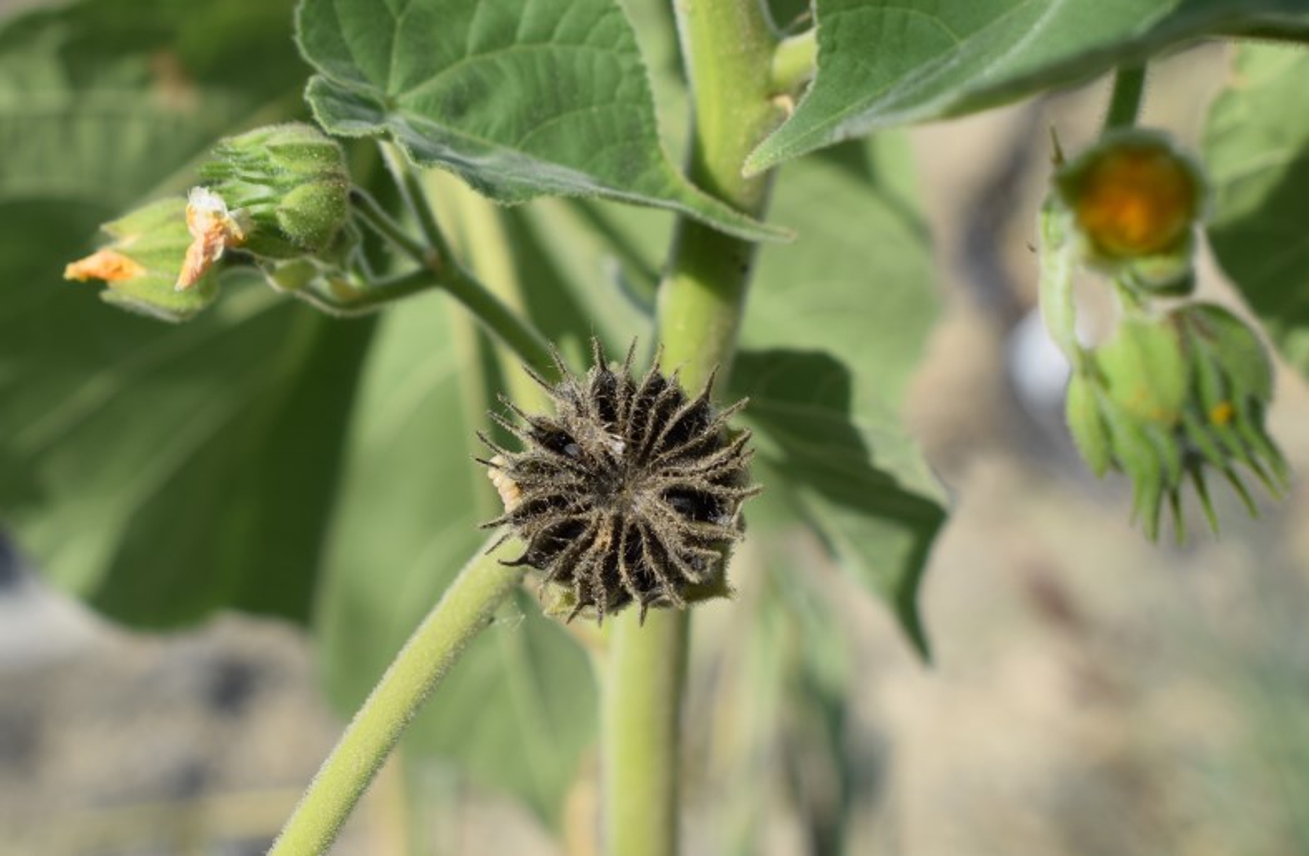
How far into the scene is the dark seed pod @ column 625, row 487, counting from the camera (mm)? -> 172
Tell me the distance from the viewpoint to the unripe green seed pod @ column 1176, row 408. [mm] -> 175
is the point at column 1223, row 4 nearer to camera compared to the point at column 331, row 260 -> Yes.
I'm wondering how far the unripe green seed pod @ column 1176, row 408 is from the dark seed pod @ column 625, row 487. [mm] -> 44
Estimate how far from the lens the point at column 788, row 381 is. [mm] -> 209
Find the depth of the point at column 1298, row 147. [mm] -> 227
